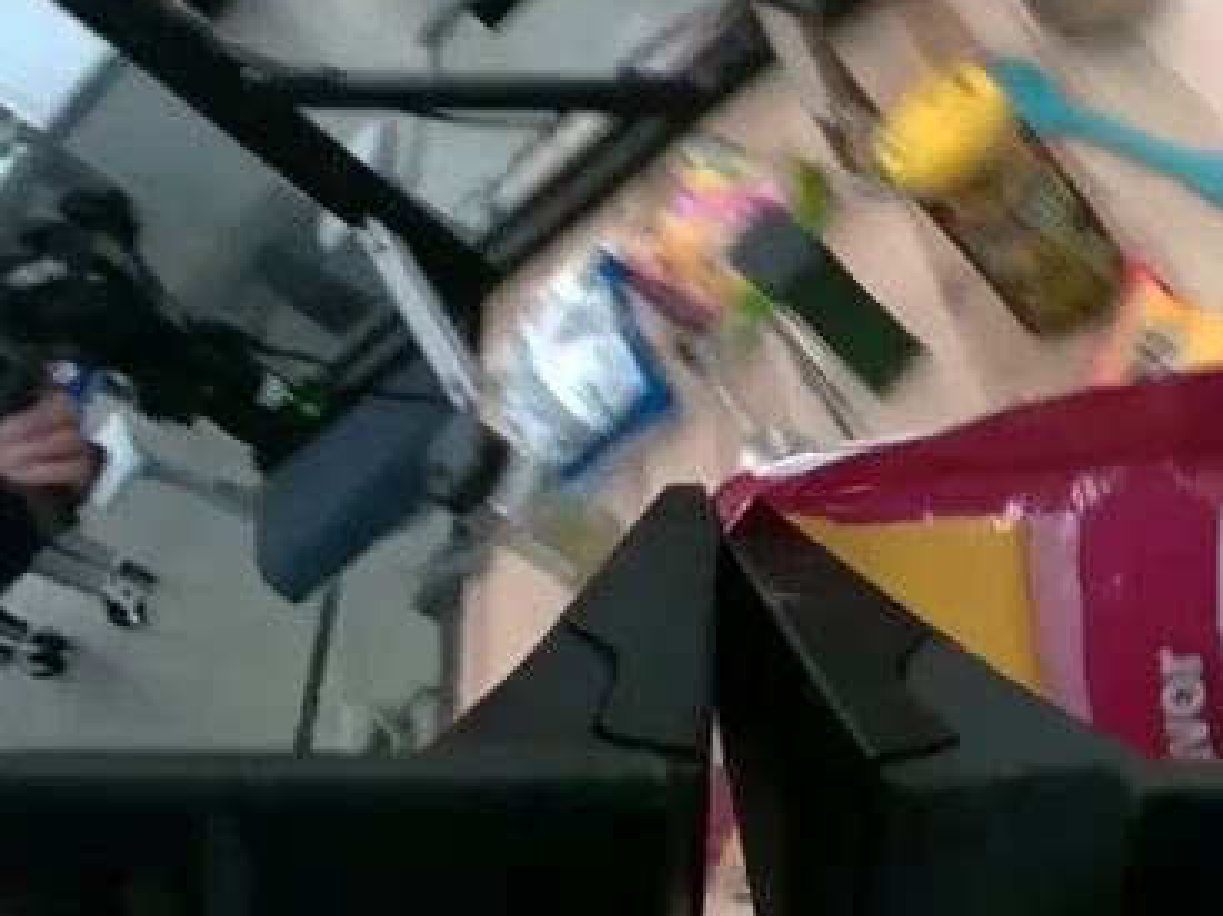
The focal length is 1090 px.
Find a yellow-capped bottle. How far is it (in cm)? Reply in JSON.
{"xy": [964, 161], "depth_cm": 37.4}
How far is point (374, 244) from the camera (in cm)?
78.8
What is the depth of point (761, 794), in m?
0.082
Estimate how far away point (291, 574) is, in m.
1.555
